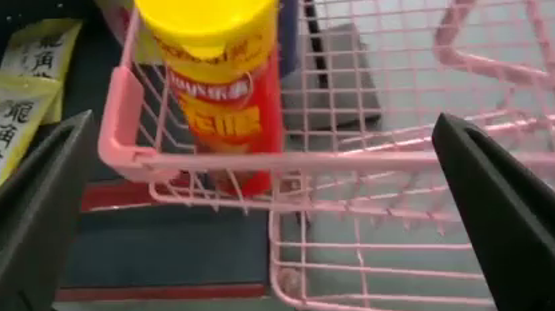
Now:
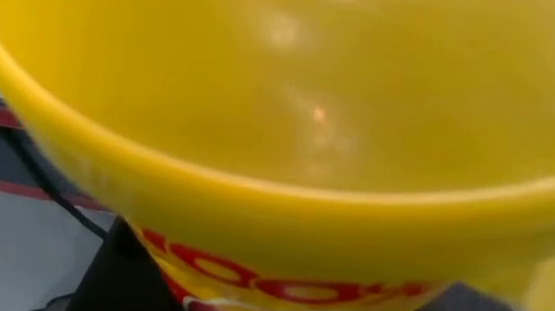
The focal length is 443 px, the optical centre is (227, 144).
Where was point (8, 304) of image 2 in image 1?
out of view
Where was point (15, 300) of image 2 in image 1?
out of view
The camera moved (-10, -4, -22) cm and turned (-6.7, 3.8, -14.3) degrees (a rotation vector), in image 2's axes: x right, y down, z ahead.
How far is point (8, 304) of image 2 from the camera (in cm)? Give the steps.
Match in image 1: out of view, so can't triangulate
Depth by eye ≈ 117.1 cm
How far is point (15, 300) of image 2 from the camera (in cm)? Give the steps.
Match in image 1: out of view, so can't triangulate
Depth by eye ≈ 117.1 cm
